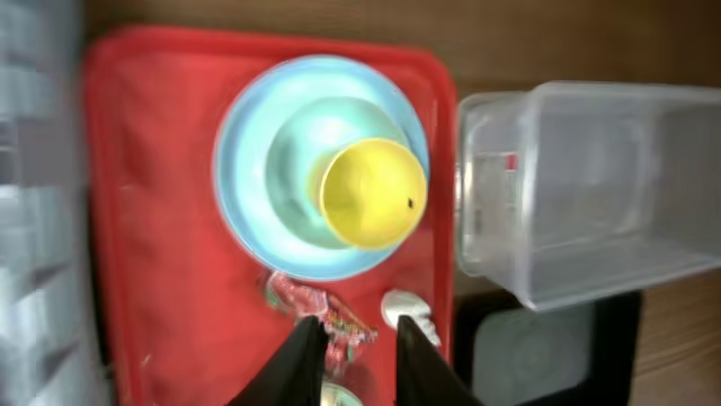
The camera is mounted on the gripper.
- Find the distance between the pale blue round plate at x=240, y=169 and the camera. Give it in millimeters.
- 296 millimeters
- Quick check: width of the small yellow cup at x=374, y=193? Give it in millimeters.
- 75 millimeters
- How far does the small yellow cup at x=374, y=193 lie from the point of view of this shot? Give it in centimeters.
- 26.1 centimeters
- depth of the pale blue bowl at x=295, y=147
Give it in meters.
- 0.312 meters
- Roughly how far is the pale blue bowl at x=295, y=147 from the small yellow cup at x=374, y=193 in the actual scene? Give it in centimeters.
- 9.3 centimeters
